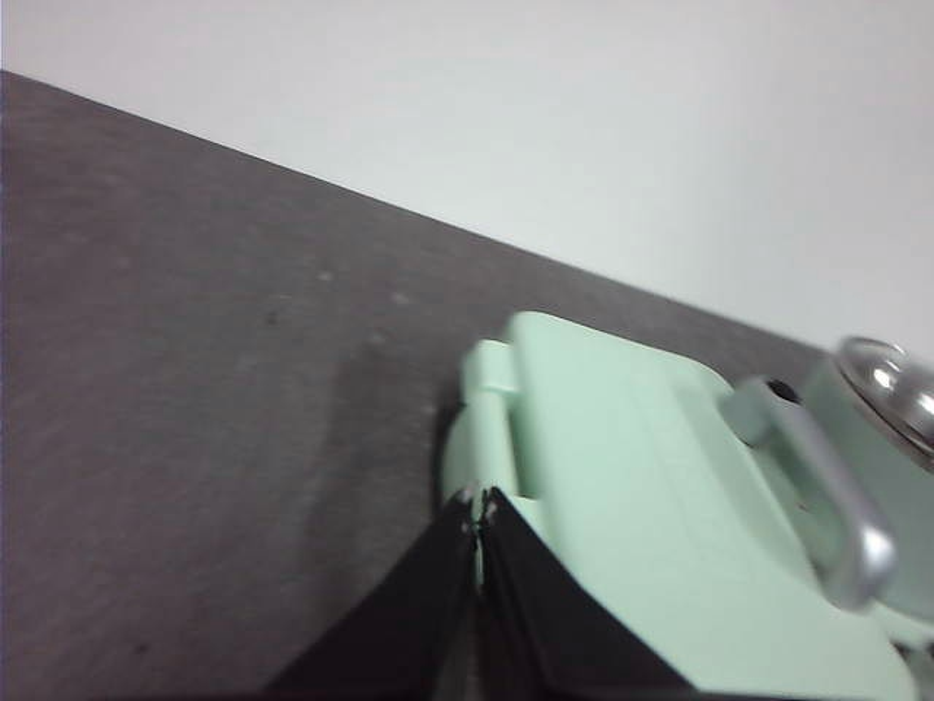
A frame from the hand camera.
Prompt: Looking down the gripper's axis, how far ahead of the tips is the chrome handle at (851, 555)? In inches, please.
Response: Approx. 5.5 inches

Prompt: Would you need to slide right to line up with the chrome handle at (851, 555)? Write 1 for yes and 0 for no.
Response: 1

